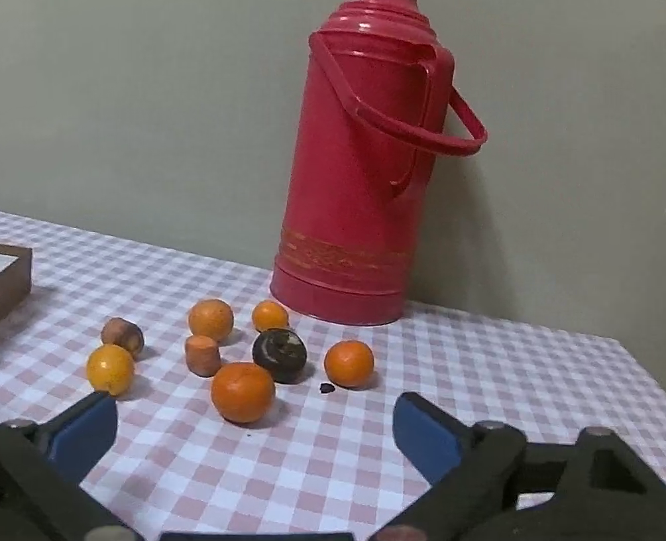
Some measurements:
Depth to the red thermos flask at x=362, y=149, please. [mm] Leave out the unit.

454

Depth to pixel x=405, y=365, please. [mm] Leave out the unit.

437

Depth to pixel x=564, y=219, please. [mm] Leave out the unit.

598

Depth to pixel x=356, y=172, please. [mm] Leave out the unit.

461

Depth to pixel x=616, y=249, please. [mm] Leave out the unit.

597

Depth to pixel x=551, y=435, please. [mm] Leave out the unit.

355

